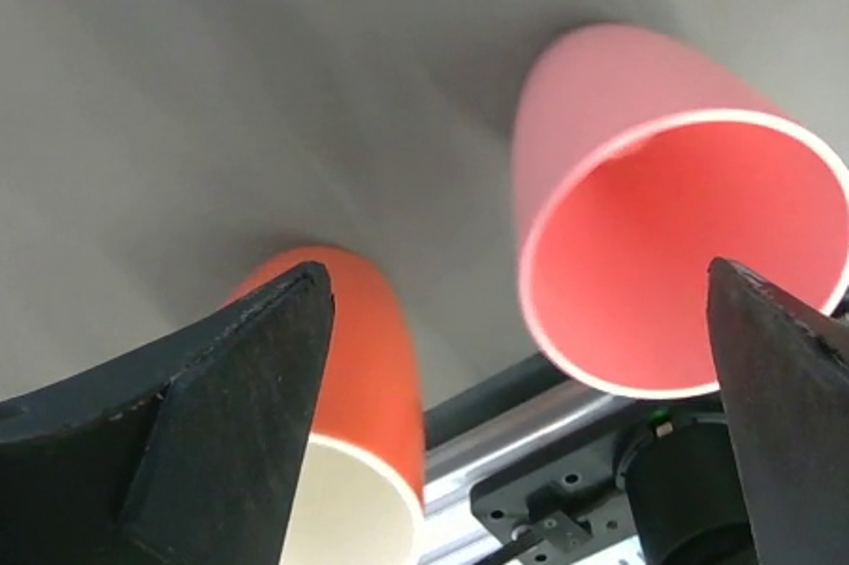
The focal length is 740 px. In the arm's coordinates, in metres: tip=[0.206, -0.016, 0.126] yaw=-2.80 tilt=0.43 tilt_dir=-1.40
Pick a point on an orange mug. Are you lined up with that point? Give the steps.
Orange mug: at (349, 552)
Where the gripper would land: (514, 255)
Error right in the image ≈ -0.050 m
Error up in the image ≈ -0.114 m
Image right, in the arm's axes = (cos(yaw), sin(yaw)) = (cos(-2.80), sin(-2.80)) = (-0.942, -0.335)
Image up, in the arm's axes = (-sin(yaw), cos(yaw)) = (0.335, -0.942)
Move = error right * image right + error up * image up = -0.050 * (-0.942, -0.335) + (-0.114) * (0.335, -0.942) = (0.009, 0.124) m
Goal = tip + move = (0.206, -0.016) + (0.009, 0.124) = (0.215, 0.108) m
Distance to move = sqrt(0.009^2 + 0.124^2) = 0.124 m
Lined up (within 0.02 m)? 0.124 >= 0.02, so no
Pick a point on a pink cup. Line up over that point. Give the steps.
Pink cup: at (656, 166)
Where the gripper would land: (514, 255)
Error right in the image ≈ 0.052 m
Error up in the image ≈ -0.020 m (measured in the arm's xy plane; from this camera angle, the point appears above the landing spot)
Image right, in the arm's axes = (cos(yaw), sin(yaw)) = (cos(-2.80), sin(-2.80)) = (-0.942, -0.335)
Image up, in the arm's axes = (-sin(yaw), cos(yaw)) = (0.335, -0.942)
Move = error right * image right + error up * image up = 0.052 * (-0.942, -0.335) + (-0.020) * (0.335, -0.942) = (-0.056, 0.001) m
Goal = tip + move = (0.206, -0.016) + (-0.056, 0.001) = (0.150, -0.015) m
Distance to move = sqrt((-0.056)^2 + 0.001^2) = 0.056 m
Lined up before the move (within 0.02 m)? 0.056 >= 0.02, so no
